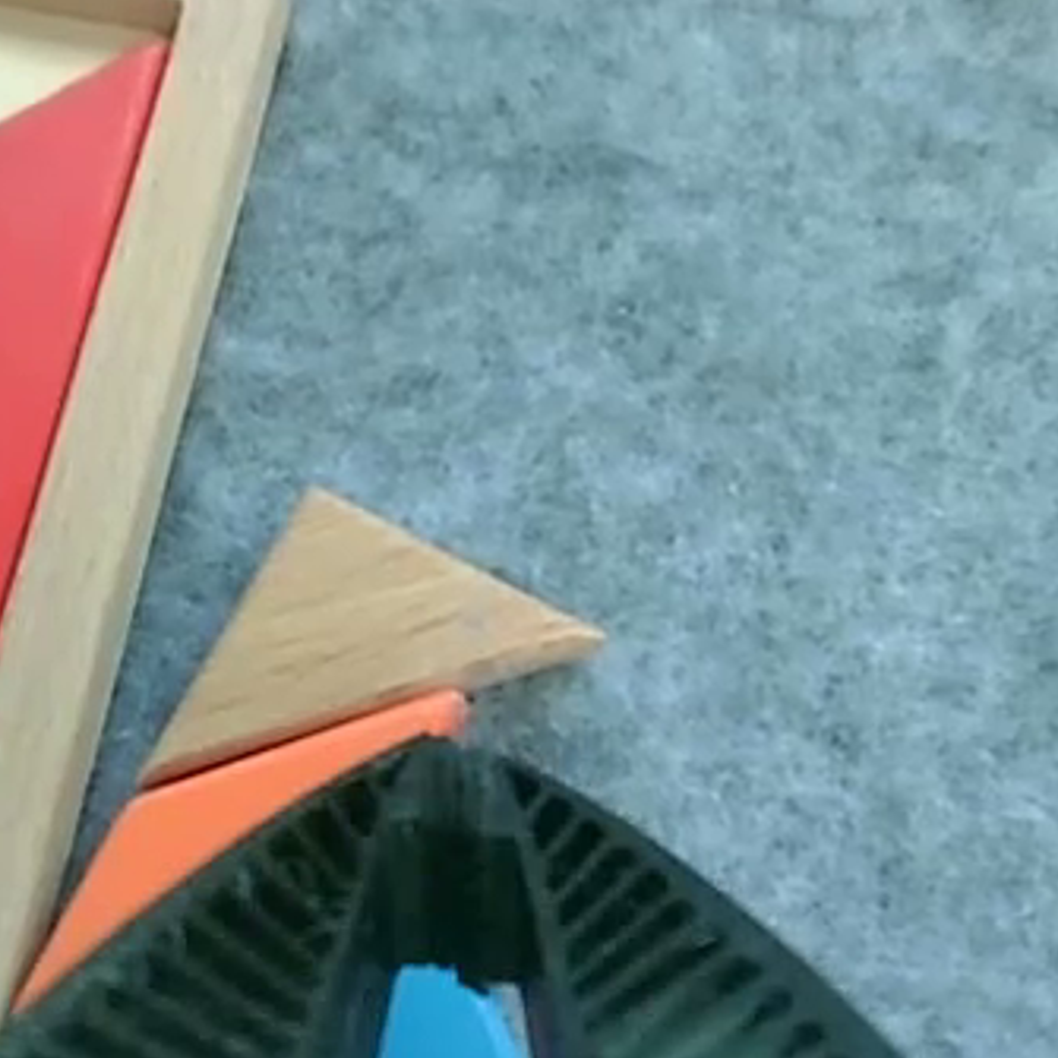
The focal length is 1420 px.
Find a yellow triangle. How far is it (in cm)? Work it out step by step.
Pixel: (358, 620)
Edges: (309, 494), (372, 709)
Span in the image = √((372 - 309)² + (709 - 494)²) = 224 px
Actual span ≈ 2.3 cm
Distance from the camera = focal length × actual span / span in the image = 1420 × 2.3 / 224 = 14.6 cm
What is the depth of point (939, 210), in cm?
16.8
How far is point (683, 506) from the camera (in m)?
0.156
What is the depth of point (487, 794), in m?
0.117
